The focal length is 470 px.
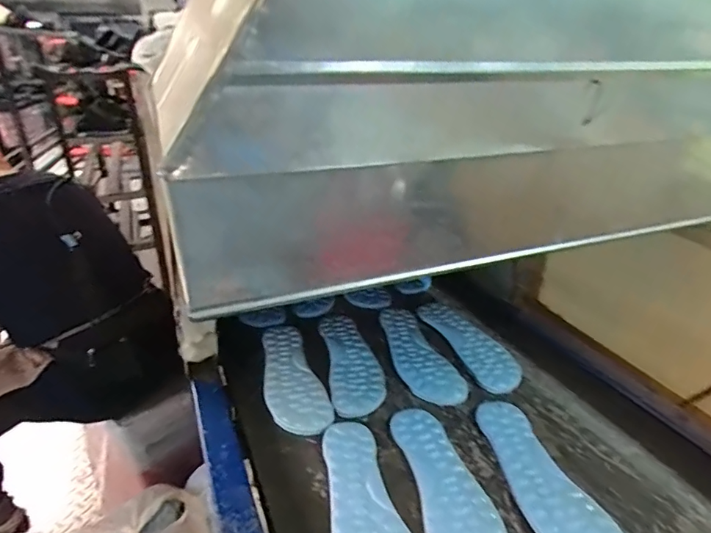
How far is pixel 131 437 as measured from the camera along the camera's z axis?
113.2 cm

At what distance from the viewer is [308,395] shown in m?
0.646

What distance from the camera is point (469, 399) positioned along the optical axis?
0.654 metres

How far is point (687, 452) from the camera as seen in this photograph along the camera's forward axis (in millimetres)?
601

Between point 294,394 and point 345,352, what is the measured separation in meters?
0.115

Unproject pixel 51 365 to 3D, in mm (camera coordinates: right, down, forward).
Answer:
(-640, 210, 1000)

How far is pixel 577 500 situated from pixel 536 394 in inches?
6.77

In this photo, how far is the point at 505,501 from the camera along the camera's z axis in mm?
514

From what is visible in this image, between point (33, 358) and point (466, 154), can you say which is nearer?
point (466, 154)

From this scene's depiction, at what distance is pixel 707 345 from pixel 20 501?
1.599 meters

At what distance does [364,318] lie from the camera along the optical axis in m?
0.824

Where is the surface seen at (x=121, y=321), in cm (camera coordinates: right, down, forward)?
(-49.3, 11.7, 100.1)

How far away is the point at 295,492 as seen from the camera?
20.80 inches

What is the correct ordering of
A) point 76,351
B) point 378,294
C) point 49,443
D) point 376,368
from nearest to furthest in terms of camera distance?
1. point 376,368
2. point 378,294
3. point 76,351
4. point 49,443

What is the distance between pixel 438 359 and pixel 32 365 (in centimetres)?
86.2

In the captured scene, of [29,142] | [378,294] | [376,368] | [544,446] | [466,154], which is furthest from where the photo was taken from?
[29,142]

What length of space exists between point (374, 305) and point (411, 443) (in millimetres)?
330

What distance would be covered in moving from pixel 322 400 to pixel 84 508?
1013 mm

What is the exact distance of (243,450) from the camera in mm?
570

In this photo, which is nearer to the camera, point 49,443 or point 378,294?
point 378,294

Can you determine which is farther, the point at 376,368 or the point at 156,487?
the point at 156,487

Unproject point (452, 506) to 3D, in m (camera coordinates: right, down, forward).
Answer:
(0.102, 0.251, 0.498)

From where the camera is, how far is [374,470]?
21.50 inches
